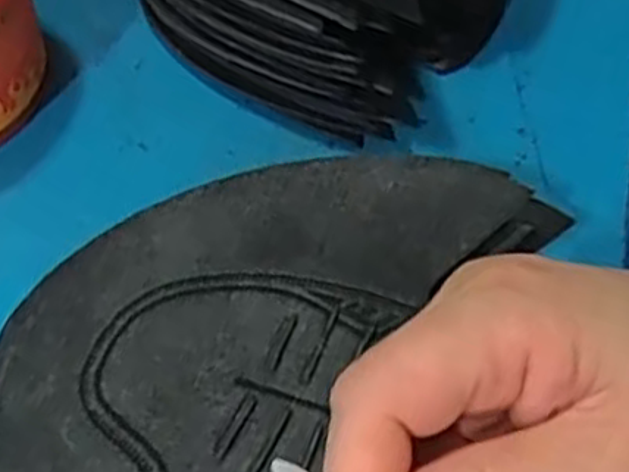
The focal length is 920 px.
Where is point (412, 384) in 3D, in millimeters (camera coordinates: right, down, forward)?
(21, 31, 194)

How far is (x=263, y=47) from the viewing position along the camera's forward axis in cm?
38.9

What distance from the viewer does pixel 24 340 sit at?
1.055 ft

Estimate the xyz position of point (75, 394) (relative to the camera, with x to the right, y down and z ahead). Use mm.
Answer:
(-76, 50, 304)

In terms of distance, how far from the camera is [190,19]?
414 mm

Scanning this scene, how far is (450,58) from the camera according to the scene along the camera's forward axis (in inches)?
16.79

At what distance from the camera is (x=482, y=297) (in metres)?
0.203

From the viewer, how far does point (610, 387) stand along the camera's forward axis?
197 millimetres

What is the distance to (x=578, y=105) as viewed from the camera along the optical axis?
410 mm

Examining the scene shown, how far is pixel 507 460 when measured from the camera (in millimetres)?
196

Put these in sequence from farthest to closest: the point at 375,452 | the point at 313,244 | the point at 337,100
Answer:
the point at 337,100 → the point at 313,244 → the point at 375,452

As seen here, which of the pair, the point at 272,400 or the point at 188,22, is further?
the point at 188,22

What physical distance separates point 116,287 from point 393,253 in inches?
3.81

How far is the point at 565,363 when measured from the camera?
19.9cm

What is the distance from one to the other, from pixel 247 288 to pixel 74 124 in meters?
0.161

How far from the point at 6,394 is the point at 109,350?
3.5cm

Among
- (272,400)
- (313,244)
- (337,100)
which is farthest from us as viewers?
(337,100)

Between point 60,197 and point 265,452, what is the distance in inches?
7.03

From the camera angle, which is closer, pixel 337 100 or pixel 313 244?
pixel 313 244

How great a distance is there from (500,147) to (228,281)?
5.87 inches

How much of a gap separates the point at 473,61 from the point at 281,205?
0.148 metres

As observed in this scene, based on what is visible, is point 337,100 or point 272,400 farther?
point 337,100

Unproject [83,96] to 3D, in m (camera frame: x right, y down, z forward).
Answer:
(-0.109, -0.066, 0.440)
